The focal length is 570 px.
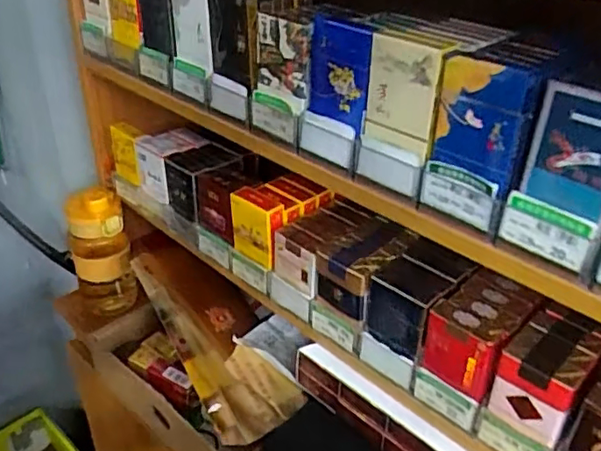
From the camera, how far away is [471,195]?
1.252 feet

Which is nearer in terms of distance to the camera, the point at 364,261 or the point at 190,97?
the point at 364,261

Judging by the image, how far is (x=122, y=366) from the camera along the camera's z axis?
0.657 metres

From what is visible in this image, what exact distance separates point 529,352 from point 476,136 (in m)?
0.163

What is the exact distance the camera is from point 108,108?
29.59 inches

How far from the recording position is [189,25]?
0.555m

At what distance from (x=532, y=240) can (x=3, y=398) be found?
1.115m

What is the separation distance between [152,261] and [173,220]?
0.110 metres

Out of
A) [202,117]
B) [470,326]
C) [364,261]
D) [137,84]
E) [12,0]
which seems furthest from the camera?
[12,0]

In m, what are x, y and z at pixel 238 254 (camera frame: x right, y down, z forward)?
(-0.066, 0.032, 0.610)

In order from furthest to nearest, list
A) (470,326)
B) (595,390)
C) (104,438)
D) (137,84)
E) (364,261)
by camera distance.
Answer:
(104,438) → (137,84) → (364,261) → (470,326) → (595,390)

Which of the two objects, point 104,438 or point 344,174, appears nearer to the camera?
point 344,174

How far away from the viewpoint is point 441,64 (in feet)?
1.204

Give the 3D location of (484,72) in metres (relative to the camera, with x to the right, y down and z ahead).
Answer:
(0.111, -0.092, 0.339)

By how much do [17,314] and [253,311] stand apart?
58.1 centimetres

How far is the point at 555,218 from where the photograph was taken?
1.126ft

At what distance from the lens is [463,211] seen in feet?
1.281

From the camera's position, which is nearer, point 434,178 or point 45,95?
point 434,178

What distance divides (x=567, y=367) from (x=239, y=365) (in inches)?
14.37

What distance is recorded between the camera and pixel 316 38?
0.442 metres

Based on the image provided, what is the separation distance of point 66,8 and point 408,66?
502 mm

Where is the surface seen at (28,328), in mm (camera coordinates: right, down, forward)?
(-530, 201, 1108)

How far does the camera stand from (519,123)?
347 mm
